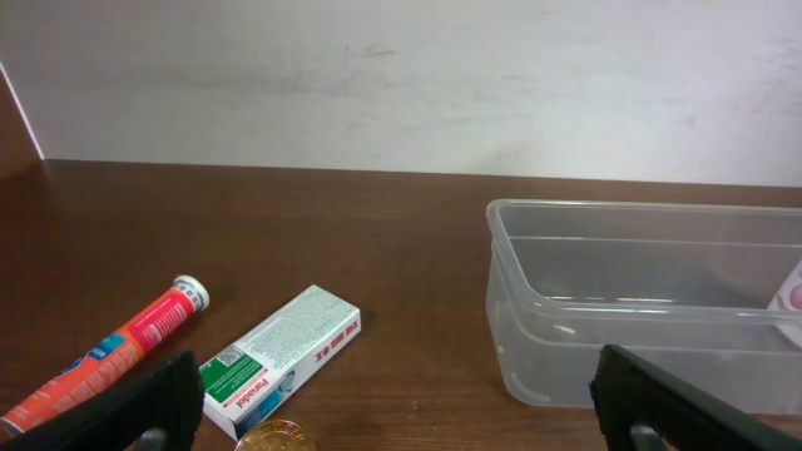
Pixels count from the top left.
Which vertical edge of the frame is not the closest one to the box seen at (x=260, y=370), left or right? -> Right.
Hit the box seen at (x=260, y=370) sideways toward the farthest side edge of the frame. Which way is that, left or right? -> Right.
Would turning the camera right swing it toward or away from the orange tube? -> Away from.
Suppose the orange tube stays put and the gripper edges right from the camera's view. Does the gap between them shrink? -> No.
